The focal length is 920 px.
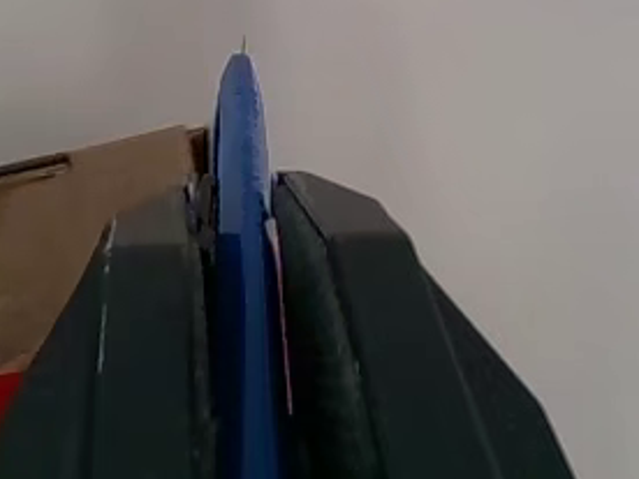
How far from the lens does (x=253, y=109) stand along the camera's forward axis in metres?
0.11

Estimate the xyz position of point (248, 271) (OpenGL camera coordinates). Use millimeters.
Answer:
(-6, -3, -82)

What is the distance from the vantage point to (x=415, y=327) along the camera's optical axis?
0.07 meters

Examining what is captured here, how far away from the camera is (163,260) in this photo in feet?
0.25

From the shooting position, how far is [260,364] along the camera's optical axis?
7.5 cm

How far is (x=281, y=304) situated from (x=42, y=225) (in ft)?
0.39

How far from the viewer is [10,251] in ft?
0.61

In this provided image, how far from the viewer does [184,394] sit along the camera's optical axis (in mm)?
64

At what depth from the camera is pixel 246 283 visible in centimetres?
8.1

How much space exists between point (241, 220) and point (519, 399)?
0.03 meters

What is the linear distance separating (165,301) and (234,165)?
0.03 m

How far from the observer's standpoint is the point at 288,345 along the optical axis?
0.08 meters

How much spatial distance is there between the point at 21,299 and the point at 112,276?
115mm

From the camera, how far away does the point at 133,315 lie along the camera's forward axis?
70mm

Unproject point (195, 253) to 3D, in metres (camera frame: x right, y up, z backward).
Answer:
(-0.011, -0.001, -0.079)

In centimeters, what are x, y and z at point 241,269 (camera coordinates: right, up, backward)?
(-0.7, -0.3, -8.2)
